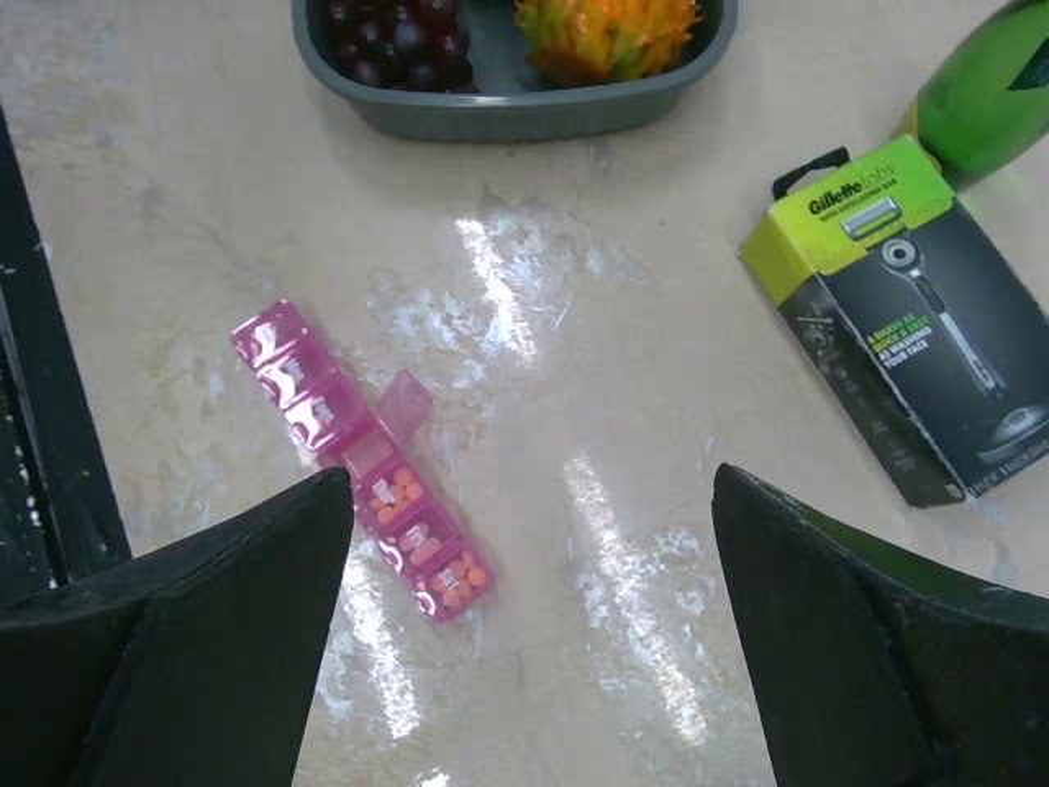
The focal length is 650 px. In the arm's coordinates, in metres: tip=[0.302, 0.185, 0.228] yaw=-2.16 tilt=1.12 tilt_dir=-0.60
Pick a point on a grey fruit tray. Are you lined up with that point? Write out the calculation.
Grey fruit tray: at (518, 107)
Where the gripper would land if lowered vertically: (525, 530)
Gap right in the picture ≈ -0.006 m
Gap up in the picture ≈ 0.222 m
Picture right, in the arm's axes = (cos(yaw), sin(yaw)) = (cos(-2.16), sin(-2.16)) = (-0.556, -0.831)
Picture up, in the arm's axes = (-sin(yaw), cos(yaw)) = (0.831, -0.556)
Move = gap right × picture right + gap up × picture up = -0.006 × (-0.556, -0.831) + 0.222 × (0.831, -0.556) = (0.188, -0.118) m
New position = tip + move = (0.302, 0.185) + (0.188, -0.118) = (0.490, 0.067) m
Distance to move = √(0.188² + (-0.118)²) = 0.222 m
Lined up (within 0.02 m)? 0.222 ≥ 0.02, so no
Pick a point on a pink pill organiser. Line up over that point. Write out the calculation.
Pink pill organiser: at (354, 435)
Where the gripper would land if lowered vertically: (525, 530)
Gap right in the picture ≈ -0.093 m
Gap up in the picture ≈ 0.050 m
Picture right, in the arm's axes = (cos(yaw), sin(yaw)) = (cos(-2.16), sin(-2.16)) = (-0.556, -0.831)
Picture up, in the arm's axes = (-sin(yaw), cos(yaw)) = (0.831, -0.556)
Move = gap right × picture right + gap up × picture up = -0.093 × (-0.556, -0.831) + 0.050 × (0.831, -0.556) = (0.093, 0.049) m
New position = tip + move = (0.302, 0.185) + (0.093, 0.049) = (0.395, 0.234) m
Distance to move = √(0.093² + 0.049²) = 0.105 m
Lined up to begin with (within 0.02 m)? 0.105 ≥ 0.02, so no
